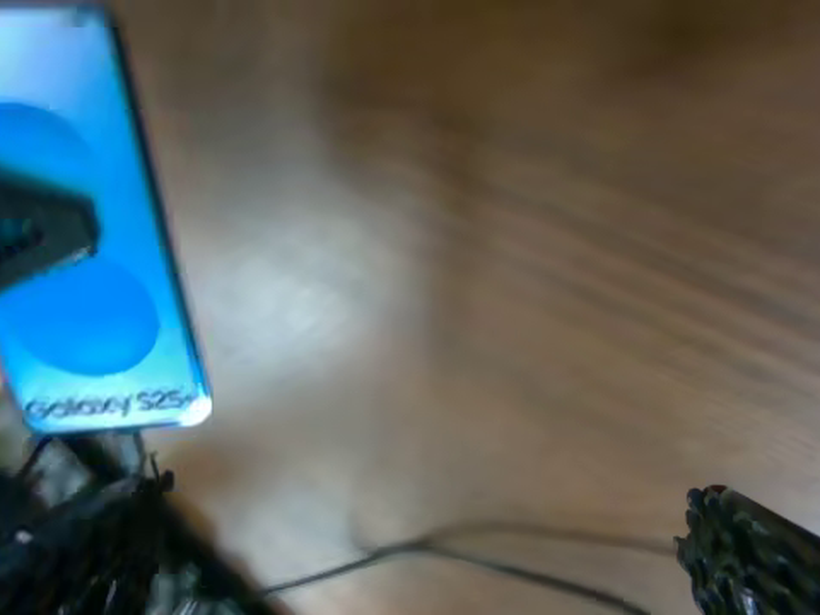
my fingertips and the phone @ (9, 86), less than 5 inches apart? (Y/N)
N.
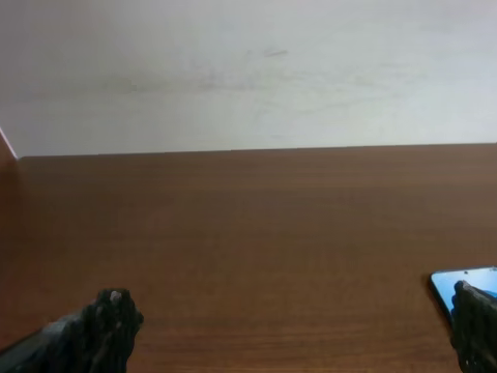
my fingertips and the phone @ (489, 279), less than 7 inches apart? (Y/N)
N.
